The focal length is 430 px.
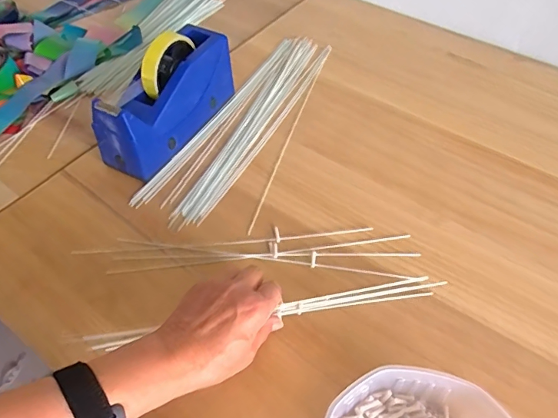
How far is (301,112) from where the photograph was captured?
1.991 feet

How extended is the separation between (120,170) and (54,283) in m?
0.153

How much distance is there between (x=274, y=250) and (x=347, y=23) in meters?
0.489

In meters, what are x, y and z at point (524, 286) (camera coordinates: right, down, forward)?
(0.256, 0.081, 0.447)

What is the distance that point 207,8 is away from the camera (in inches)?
30.62

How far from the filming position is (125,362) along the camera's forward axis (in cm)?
30.7

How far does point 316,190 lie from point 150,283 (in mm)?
217

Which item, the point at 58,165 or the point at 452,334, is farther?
the point at 58,165

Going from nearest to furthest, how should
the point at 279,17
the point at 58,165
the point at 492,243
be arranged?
the point at 492,243 → the point at 58,165 → the point at 279,17

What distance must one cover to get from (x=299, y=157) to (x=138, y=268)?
0.239 meters

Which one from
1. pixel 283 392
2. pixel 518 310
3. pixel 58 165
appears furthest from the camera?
pixel 58 165

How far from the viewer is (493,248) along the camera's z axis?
47.5 cm

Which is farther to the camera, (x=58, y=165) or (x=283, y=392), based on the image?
(x=58, y=165)

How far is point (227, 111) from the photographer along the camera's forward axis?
1.980 ft

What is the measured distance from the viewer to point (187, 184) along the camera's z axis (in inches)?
20.32

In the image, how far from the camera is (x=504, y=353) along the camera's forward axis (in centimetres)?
39.7

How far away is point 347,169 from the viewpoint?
0.544 meters

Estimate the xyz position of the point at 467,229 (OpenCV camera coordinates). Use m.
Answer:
(0.216, 0.023, 0.490)

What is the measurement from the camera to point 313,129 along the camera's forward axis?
0.587 meters

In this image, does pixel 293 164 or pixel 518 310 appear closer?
pixel 518 310

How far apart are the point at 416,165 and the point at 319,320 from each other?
0.250m

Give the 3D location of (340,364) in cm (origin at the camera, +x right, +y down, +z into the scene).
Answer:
(5.5, 14.0, 38.6)

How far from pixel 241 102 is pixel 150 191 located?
7.76 inches
